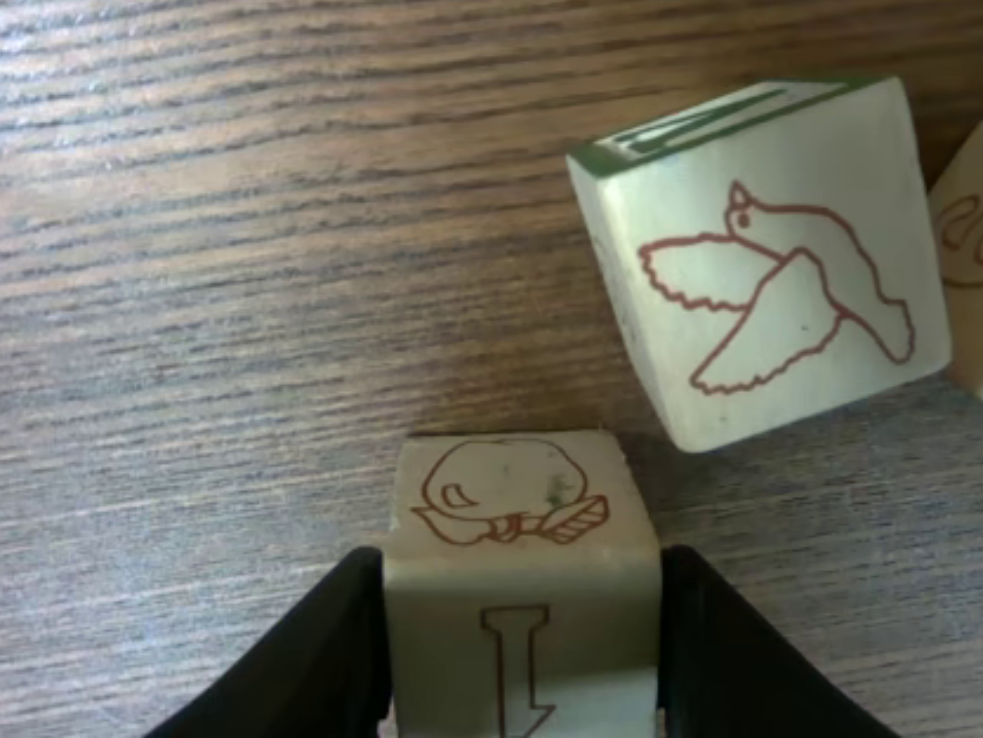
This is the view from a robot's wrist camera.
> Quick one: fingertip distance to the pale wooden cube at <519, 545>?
Around 1.3 centimetres.
